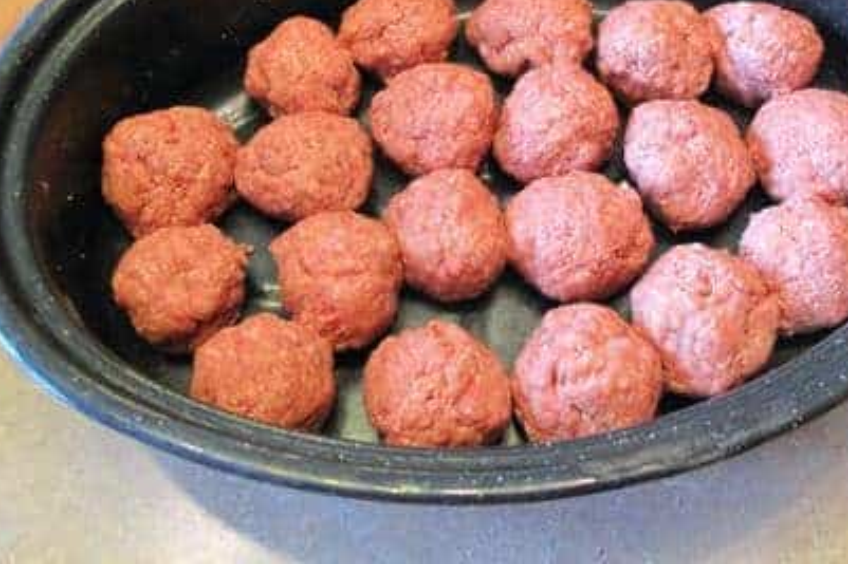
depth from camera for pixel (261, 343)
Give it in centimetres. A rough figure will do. 56 cm.
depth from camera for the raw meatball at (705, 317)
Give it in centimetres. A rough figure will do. 56 cm.
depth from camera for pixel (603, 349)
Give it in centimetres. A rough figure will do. 55 cm.
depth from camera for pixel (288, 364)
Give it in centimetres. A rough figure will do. 55 cm.
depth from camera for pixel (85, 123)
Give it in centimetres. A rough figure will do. 61 cm.
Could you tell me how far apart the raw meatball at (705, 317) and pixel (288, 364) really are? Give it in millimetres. 151 mm.
